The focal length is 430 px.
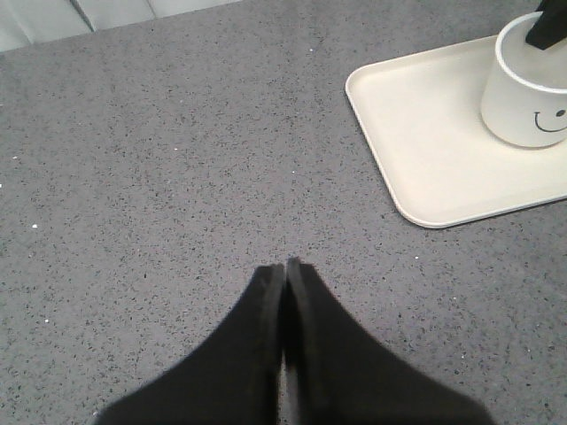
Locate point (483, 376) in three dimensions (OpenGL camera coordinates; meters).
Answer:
(0.144, -0.133, -0.317)

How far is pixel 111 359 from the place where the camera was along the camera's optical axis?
0.355 m

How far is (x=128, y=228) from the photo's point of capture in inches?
16.76

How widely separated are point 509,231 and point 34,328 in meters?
0.418

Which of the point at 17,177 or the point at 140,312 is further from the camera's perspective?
the point at 17,177

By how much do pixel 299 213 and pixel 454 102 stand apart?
0.211 m

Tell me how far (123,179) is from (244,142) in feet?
0.437

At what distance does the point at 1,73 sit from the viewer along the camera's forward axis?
0.590 m

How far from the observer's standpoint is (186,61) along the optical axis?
0.564 meters

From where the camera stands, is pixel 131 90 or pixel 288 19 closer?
pixel 131 90

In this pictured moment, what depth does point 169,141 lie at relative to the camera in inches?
19.14

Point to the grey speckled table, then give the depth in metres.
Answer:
(178, 159), 0.468 metres

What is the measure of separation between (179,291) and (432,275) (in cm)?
21.7

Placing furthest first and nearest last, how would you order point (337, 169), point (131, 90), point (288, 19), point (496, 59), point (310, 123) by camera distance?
point (288, 19) > point (131, 90) > point (310, 123) > point (337, 169) > point (496, 59)

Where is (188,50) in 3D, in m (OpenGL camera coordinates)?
(-0.127, 0.189, -0.576)

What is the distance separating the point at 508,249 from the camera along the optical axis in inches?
14.56

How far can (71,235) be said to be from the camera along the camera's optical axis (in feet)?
1.409

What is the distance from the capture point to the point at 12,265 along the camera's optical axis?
16.41 inches
